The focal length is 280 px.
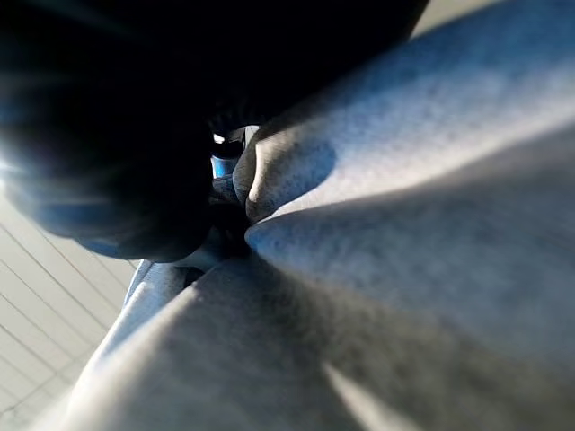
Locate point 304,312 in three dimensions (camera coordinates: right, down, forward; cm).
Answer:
(0.7, 1.9, 6.3)

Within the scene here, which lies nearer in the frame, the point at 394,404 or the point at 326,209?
the point at 394,404

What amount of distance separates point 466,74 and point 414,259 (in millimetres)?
35

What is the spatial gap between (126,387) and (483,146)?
7.7 cm

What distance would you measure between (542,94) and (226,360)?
0.071m

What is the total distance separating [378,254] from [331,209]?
2.0 cm

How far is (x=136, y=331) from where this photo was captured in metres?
0.060

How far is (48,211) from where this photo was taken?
0.064 m

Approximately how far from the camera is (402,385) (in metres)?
0.049

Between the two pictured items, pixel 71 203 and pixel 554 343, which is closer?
pixel 554 343

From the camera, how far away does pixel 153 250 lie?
0.078 metres

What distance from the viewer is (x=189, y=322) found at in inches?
2.47

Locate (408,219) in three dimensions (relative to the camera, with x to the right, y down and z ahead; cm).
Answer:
(2.6, -0.2, 5.5)

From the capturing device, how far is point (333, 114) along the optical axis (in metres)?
0.072

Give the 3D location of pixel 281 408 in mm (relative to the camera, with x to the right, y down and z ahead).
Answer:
(1, 33, 52)

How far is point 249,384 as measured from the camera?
54mm

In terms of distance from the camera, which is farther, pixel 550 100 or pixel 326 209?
pixel 326 209

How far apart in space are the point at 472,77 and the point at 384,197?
0.085 feet

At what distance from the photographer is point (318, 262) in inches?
2.46

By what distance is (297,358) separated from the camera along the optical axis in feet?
0.193

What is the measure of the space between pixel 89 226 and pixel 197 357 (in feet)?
0.137
